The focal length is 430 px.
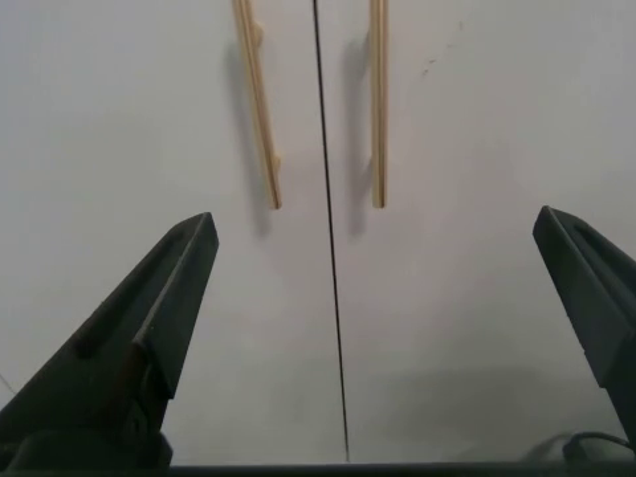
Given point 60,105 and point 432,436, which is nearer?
point 60,105

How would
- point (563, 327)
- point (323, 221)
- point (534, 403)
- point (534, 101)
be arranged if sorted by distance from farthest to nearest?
point (534, 403) > point (563, 327) > point (323, 221) > point (534, 101)

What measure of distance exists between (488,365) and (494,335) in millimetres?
52

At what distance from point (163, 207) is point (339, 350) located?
0.787 ft

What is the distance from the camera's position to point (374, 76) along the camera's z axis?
27.3cm

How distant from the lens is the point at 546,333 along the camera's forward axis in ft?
1.46

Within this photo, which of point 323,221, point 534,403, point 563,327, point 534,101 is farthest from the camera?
point 534,403

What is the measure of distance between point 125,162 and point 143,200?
35 mm

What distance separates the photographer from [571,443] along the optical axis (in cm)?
58.1

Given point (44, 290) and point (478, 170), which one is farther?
point (44, 290)

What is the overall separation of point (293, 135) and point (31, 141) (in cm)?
18.7

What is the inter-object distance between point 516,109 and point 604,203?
0.411ft

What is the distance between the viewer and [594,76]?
0.923 ft

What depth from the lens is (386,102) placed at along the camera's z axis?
28.5 cm

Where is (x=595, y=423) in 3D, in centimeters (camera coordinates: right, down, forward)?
(38.3, 25.5, 56.2)

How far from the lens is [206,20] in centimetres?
26.9

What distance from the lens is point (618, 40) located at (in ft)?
0.88

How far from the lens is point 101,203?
1.159 feet

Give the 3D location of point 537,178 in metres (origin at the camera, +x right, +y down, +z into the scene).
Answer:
(0.174, -0.048, 0.331)

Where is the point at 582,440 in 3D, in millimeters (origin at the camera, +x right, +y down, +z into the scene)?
(377, 288, 582)

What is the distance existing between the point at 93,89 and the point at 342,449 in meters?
0.54

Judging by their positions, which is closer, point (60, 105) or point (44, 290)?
point (60, 105)

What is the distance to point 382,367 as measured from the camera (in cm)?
48.7
